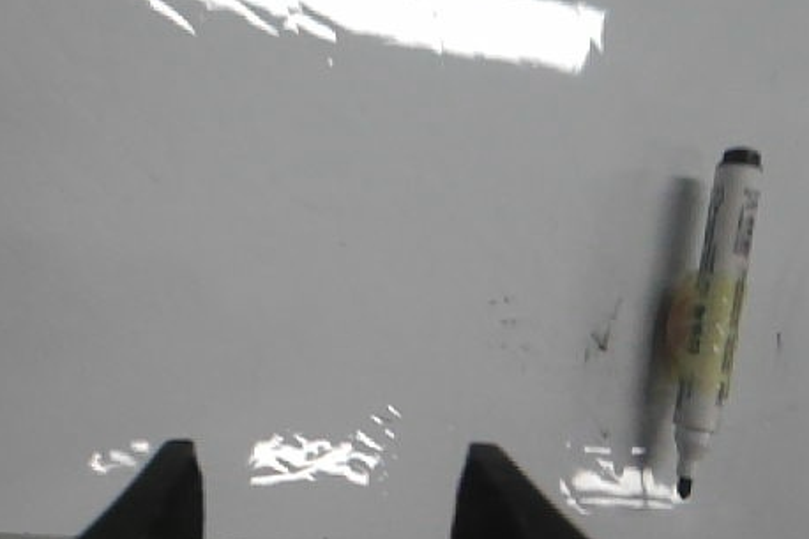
Which lies nearer to the arm's fingertips, the whiteboard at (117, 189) or the marker?
(1) the marker
(2) the whiteboard
(2)
